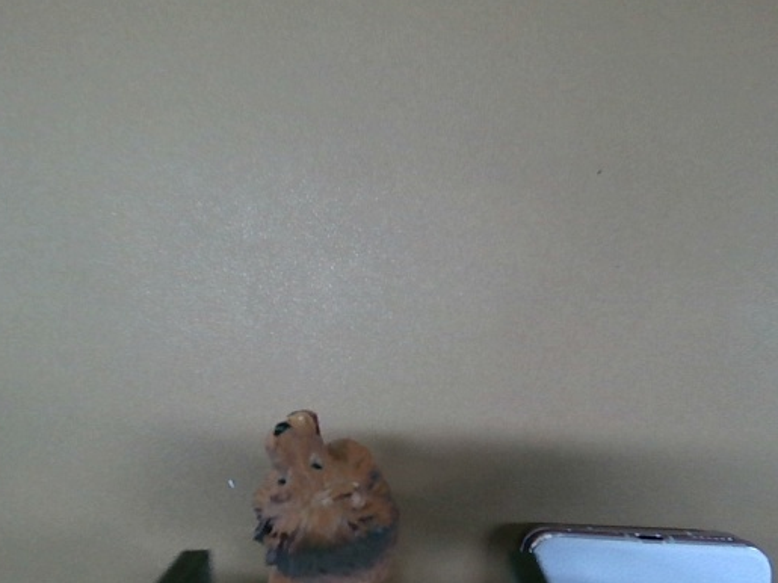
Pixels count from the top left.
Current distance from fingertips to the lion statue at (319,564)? The separation between the fingertips and the lion statue at (319,564) measures 4.2cm.
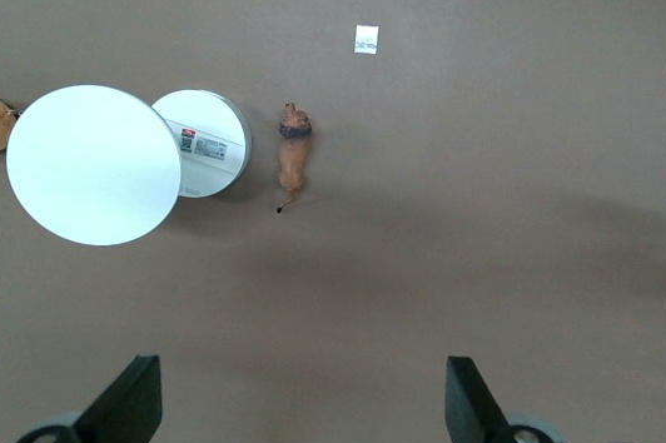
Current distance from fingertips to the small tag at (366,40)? The separation between the fingertips and the small tag at (366,40) measures 43.5cm.
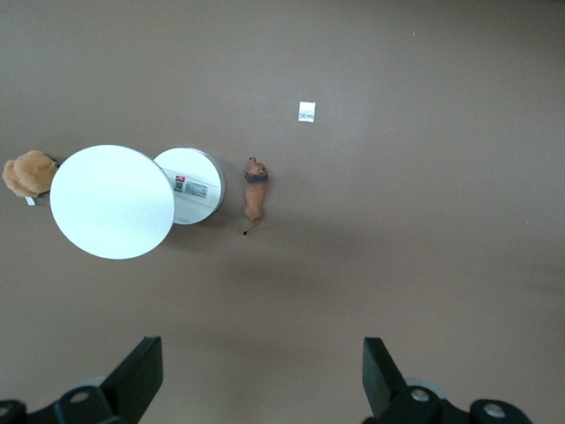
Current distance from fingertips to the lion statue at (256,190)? The separation between the fingertips and the lion statue at (256,190) measures 34.9cm.
